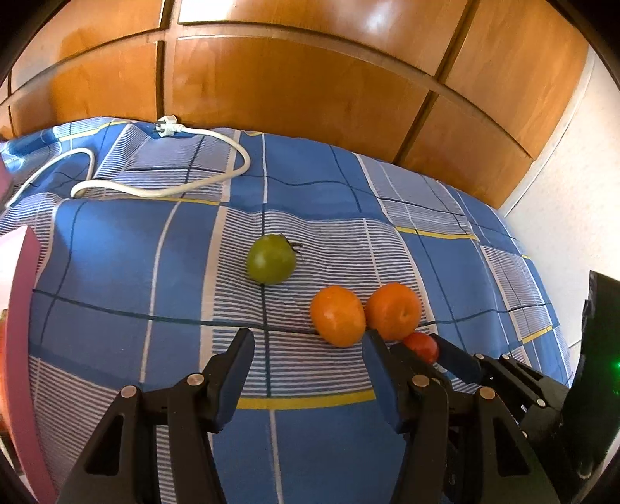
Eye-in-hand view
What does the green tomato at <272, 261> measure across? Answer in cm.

3.2 centimeters

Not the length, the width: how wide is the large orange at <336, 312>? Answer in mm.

31 millimeters

